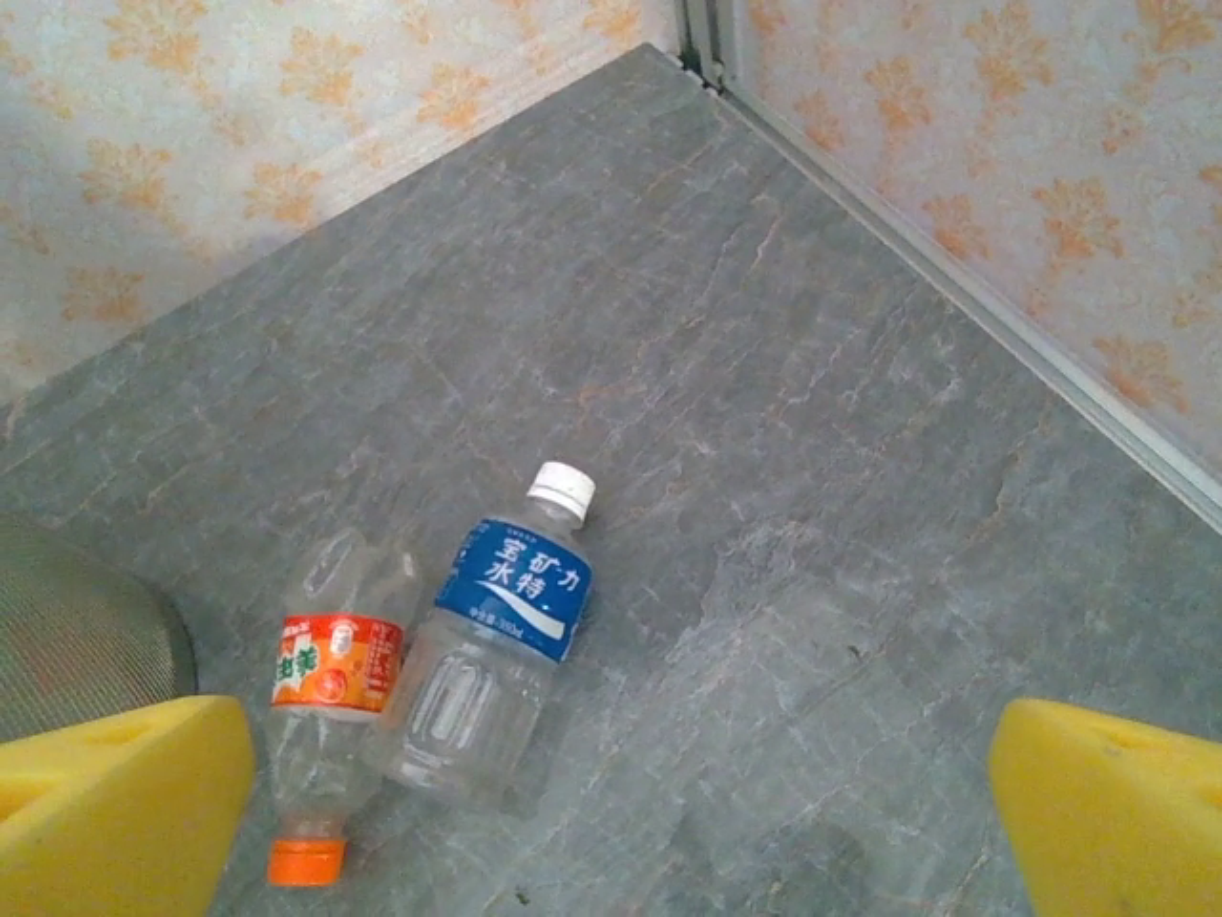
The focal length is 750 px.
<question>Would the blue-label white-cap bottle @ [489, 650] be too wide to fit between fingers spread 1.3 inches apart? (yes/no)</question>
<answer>Yes.</answer>
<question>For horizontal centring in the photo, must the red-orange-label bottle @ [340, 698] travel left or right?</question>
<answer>right</answer>
